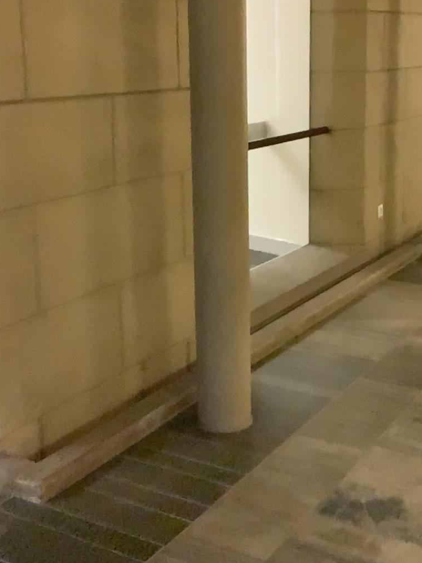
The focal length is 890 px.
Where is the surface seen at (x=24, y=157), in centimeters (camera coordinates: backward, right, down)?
(-320, -67, -45)

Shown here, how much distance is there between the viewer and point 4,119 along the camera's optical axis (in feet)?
10.1

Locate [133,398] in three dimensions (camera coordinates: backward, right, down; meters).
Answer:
(-3.87, -0.33, 0.49)

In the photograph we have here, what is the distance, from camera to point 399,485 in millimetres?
3090

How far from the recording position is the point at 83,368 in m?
3.65

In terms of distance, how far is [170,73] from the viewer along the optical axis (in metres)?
3.70

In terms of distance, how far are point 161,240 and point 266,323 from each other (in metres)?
0.94

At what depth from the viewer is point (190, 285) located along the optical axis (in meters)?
3.54

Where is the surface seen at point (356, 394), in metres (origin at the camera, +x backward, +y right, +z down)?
(-3.85, 0.63, 0.48)

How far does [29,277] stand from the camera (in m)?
3.31

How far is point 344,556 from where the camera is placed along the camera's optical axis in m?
2.70

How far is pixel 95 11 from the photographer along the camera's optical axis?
3398 mm

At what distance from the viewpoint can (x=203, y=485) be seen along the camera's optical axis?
3.13 m
